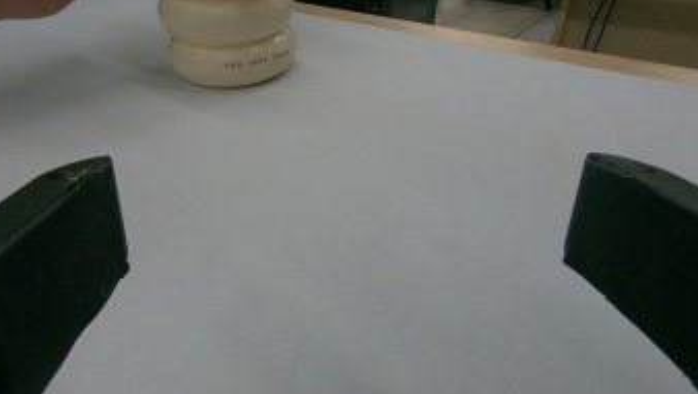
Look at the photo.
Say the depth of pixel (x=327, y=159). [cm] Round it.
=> 26 centimetres.
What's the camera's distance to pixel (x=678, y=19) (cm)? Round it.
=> 122 centimetres.
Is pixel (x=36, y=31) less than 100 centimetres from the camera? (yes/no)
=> Yes.
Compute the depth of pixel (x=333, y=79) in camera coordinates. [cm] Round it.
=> 35 centimetres.
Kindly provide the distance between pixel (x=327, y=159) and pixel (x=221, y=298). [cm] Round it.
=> 11 centimetres.
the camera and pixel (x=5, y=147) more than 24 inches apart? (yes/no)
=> No.
